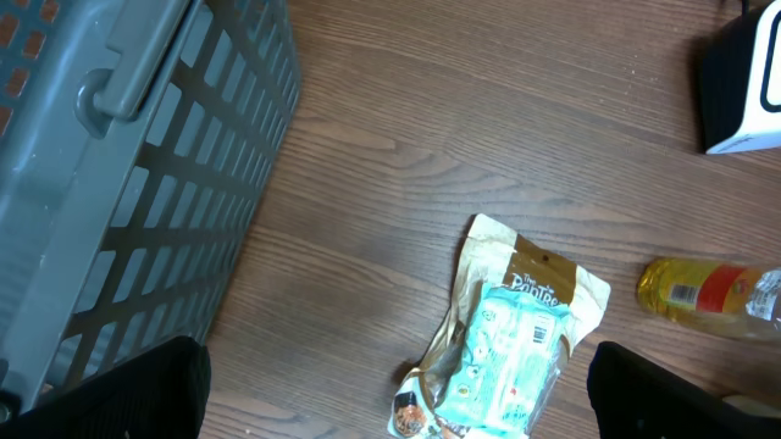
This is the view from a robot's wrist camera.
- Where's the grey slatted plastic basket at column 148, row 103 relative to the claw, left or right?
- Looks like left.
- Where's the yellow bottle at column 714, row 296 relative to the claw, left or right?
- Looks like right.
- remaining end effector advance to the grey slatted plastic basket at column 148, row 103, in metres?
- Roughly 0.073 metres ahead of the tips.
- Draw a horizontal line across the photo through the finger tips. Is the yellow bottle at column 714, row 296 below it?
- No.
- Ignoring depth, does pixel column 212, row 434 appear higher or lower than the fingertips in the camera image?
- Pixel column 212, row 434 is lower in the camera image.
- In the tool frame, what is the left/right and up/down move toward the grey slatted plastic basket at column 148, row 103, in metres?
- It's 0.086 metres to the left and 0.048 metres up in the gripper's frame.
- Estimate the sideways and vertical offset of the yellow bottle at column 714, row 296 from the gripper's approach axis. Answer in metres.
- The sideways and vertical offset from the gripper's axis to the yellow bottle at column 714, row 296 is 0.256 metres to the right and 0.119 metres down.
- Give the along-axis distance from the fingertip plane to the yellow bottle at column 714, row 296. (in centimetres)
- 18.3 centimetres from the fingertips.
